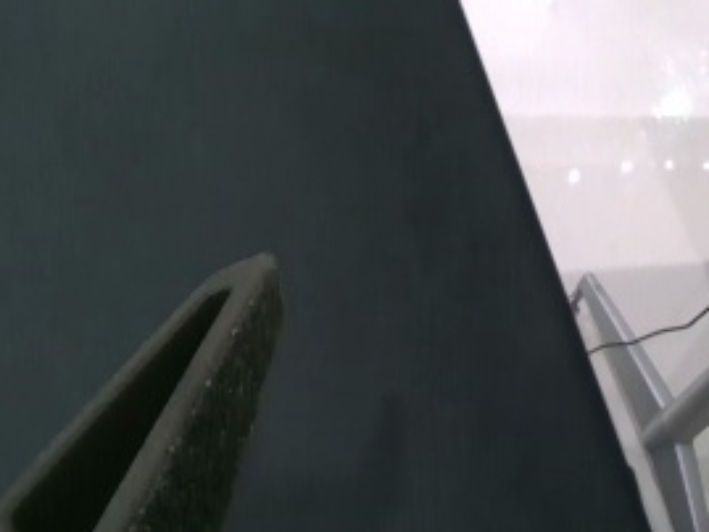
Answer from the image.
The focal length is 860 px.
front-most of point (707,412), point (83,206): point (83,206)
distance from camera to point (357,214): 22.3 in
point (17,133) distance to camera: 22.3 in
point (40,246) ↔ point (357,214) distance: 7.1 in
